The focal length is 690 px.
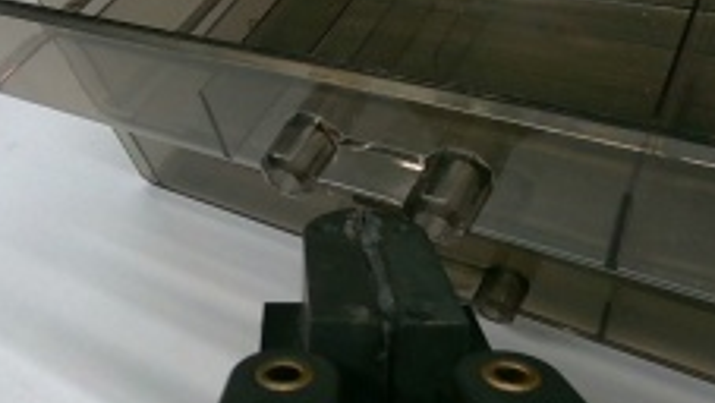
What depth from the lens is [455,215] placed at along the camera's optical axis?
0.289ft

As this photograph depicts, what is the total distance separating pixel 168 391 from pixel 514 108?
0.139 meters

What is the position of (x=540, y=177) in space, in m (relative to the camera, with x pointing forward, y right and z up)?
(0.083, 0.021, 0.003)

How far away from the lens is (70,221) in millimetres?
228

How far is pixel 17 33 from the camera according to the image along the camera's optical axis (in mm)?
128

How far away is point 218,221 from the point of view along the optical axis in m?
0.217

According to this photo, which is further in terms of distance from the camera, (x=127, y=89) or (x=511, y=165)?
(x=127, y=89)

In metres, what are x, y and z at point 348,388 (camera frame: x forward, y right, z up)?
(0.074, -0.001, -0.021)

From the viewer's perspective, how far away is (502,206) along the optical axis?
0.089 meters

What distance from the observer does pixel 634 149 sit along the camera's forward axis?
0.240 feet

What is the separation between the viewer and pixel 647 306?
147mm

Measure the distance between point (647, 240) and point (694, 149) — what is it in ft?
0.048

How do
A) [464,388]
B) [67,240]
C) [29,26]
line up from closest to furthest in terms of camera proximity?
[464,388] → [29,26] → [67,240]

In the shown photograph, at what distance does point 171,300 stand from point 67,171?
0.078 m

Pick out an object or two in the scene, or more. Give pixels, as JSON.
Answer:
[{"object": "drawer box", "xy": [514, 70]}]

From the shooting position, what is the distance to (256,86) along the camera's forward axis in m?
0.096

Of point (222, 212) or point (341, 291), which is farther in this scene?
point (222, 212)

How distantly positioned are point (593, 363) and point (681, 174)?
0.109 meters
